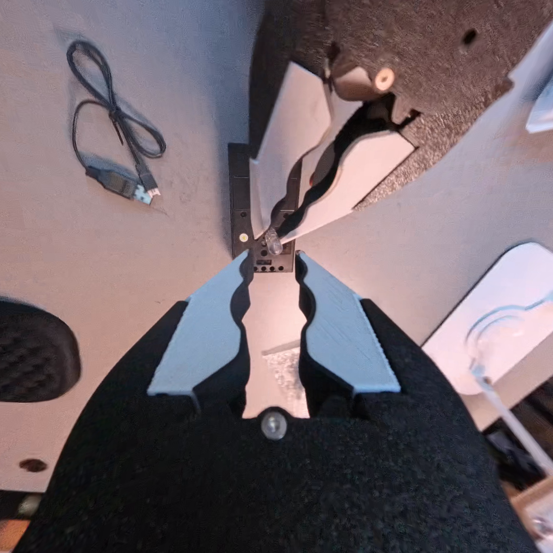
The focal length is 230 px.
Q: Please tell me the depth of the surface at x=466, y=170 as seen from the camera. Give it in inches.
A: Roughly 8.6 inches.
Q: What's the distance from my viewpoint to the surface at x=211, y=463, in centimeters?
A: Roughly 4.6 centimeters.
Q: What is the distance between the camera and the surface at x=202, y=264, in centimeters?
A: Roughly 23.1 centimeters.
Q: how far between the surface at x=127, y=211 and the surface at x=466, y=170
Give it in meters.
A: Roughly 0.311 meters.
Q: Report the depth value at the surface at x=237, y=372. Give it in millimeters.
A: Roughly 70 millimeters.
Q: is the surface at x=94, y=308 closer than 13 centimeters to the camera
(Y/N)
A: N.
